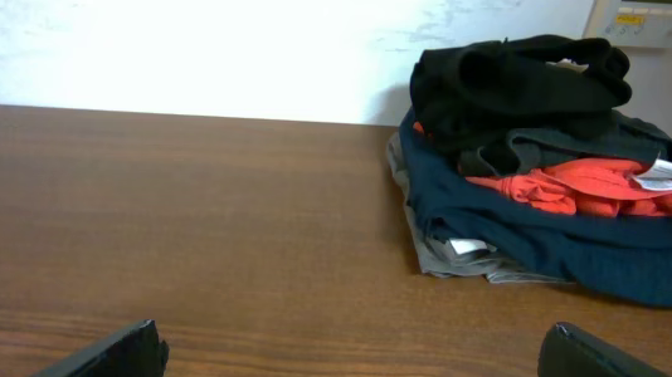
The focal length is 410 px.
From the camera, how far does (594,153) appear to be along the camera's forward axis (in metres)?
0.34

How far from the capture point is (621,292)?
303mm

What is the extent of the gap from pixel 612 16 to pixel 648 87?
138mm

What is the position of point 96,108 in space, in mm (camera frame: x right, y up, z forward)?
(-361, 121, 628)

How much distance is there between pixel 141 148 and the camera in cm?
52.5

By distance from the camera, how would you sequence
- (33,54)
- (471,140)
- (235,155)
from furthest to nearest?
1. (33,54)
2. (235,155)
3. (471,140)

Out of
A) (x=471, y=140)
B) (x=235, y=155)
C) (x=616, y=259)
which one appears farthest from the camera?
(x=235, y=155)

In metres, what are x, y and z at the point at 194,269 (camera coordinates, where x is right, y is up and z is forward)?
(-0.119, -0.068, 0.347)

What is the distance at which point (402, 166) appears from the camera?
0.46 metres

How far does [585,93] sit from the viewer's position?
1.101 feet

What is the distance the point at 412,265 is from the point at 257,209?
16.9cm

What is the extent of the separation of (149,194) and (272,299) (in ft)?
0.68

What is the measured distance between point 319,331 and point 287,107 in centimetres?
39.3

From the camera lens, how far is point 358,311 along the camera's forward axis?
0.31 metres

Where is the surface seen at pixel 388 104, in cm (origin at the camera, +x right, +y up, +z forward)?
(7.8, 12.4, 60.6)

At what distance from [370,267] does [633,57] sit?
0.50 m

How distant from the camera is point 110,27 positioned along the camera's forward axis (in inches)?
22.15

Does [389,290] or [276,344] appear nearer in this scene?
[276,344]

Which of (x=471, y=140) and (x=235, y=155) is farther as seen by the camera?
(x=235, y=155)

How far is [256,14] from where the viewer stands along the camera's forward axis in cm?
54.6

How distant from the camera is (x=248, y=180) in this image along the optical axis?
47.3cm

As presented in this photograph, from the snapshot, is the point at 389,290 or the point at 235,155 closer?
the point at 389,290

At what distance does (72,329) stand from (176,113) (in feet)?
1.31
